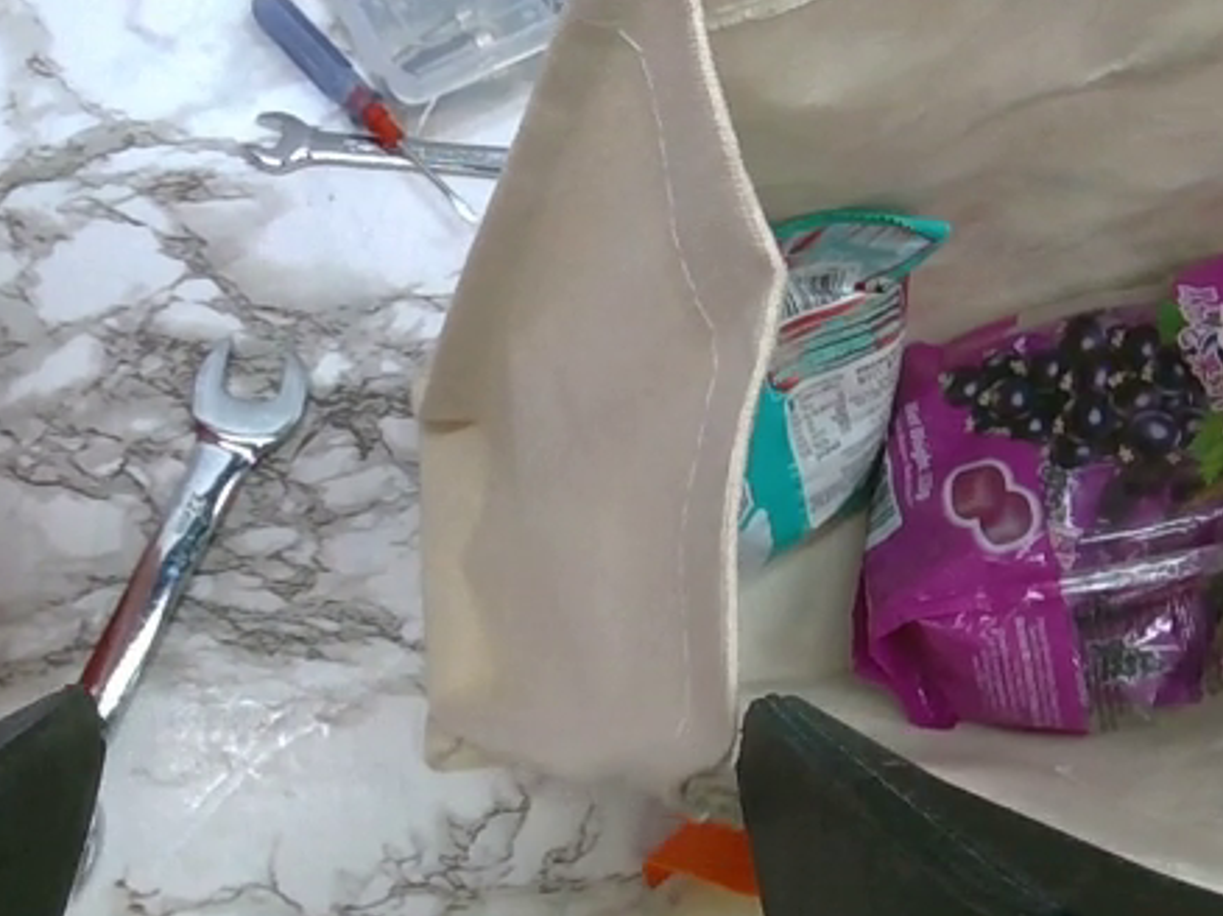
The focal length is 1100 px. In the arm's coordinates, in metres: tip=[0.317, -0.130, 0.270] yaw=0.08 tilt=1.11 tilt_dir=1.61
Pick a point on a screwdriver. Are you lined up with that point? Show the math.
Screwdriver: at (286, 26)
Where the gripper would land if lowered vertically: (394, 802)
Error right in the picture ≈ -0.049 m
Error up in the picture ≈ 0.310 m
Picture right, in the arm's axes = (cos(yaw), sin(yaw)) = (cos(0.08), sin(0.08)) = (0.997, 0.080)
Picture up, in the arm's axes = (-sin(yaw), cos(yaw)) = (-0.080, 0.997)
Move = error right × picture right + error up × picture up = -0.049 × (0.997, 0.080) + 0.310 × (-0.080, 0.997) = (-0.074, 0.305) m
New position = tip + move = (0.317, -0.130) + (-0.074, 0.305) = (0.243, 0.175) m
Length of the move = √((-0.074)² + 0.305²) = 0.314 m
Lined up (within 0.02 m)? 0.314 ≥ 0.02, so no
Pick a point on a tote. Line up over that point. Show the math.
Tote: at (1107, 85)
Where the gripper would land if lowered vertically: (394, 802)
Error right in the picture ≈ 0.186 m
Error up in the picture ≈ 0.182 m
Picture right, in the arm's axes = (cos(yaw), sin(yaw)) = (cos(0.08), sin(0.08)) = (0.997, 0.080)
Picture up, in the arm's axes = (-sin(yaw), cos(yaw)) = (-0.080, 0.997)
Move = error right × picture right + error up × picture up = 0.186 × (0.997, 0.080) + 0.182 × (-0.080, 0.997) = (0.171, 0.196) m
New position = tip + move = (0.317, -0.130) + (0.171, 0.196) = (0.488, 0.066) m
Length of the move = √(0.171² + 0.196²) = 0.260 m
Lined up before moving (within 0.02 m)? 0.260 ≥ 0.02, so no
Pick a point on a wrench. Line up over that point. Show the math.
Wrench: at (305, 146)
Where the gripper would land if lowered vertically: (394, 802)
Error right in the picture ≈ -0.040 m
Error up in the picture ≈ 0.260 m
Picture right, in the arm's axes = (cos(yaw), sin(yaw)) = (cos(0.08), sin(0.08)) = (0.997, 0.080)
Picture up, in the arm's axes = (-sin(yaw), cos(yaw)) = (-0.080, 0.997)
Move = error right × picture right + error up × picture up = -0.040 × (0.997, 0.080) + 0.260 × (-0.080, 0.997) = (-0.061, 0.256) m
New position = tip + move = (0.317, -0.130) + (-0.061, 0.256) = (0.256, 0.126) m
Length of the move = √((-0.061)² + 0.256²) = 0.263 m
Lined up before moving (within 0.02 m)? 0.263 ≥ 0.02, so no
